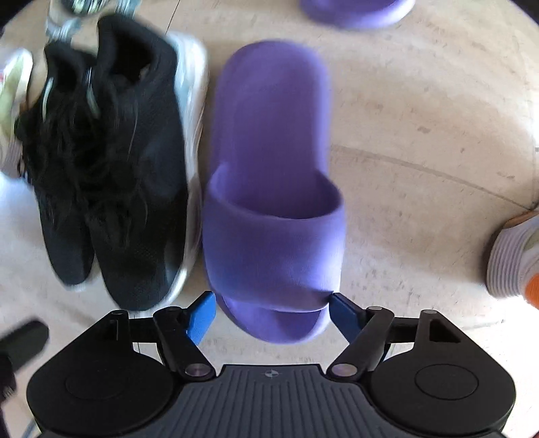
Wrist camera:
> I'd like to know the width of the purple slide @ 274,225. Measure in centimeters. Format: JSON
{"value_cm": 7.9}
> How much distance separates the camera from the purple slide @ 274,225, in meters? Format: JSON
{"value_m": 0.124}
